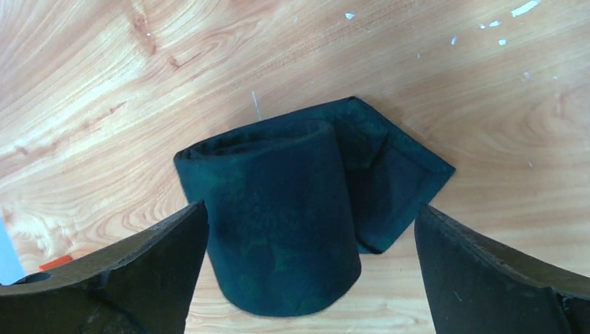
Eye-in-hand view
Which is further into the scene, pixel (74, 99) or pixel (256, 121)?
pixel (74, 99)
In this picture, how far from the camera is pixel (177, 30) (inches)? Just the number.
8.6
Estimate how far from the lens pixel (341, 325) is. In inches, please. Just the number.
8.3
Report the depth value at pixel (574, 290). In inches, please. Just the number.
2.6
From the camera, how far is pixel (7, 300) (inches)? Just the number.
2.1
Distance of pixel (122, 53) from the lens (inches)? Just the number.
9.7
